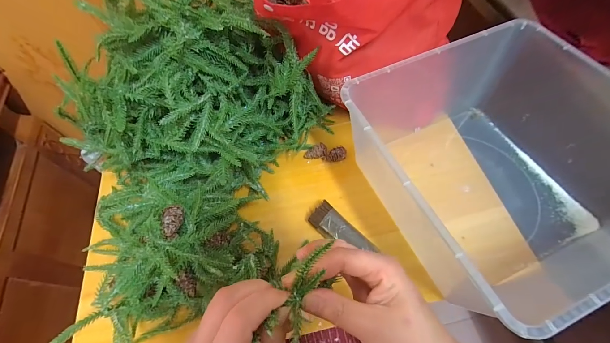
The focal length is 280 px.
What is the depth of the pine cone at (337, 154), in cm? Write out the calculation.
Edge pixels: (325, 155), (346, 155)
True span ≈ 3.4 cm
Span in the image = 346 - 325 = 21 px
Depth = focal length · true span / span in the image = 280 · 3.4 / 21 = 45.3 cm
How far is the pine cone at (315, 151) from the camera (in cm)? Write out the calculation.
Edge pixels: (303, 157), (327, 148)
True span ≈ 4.1 cm
Span in the image = √((327 - 303)² + (157 - 148)²) = 26 px
Depth = focal length · true span / span in the image = 280 · 4.1 / 26 = 44.2 cm
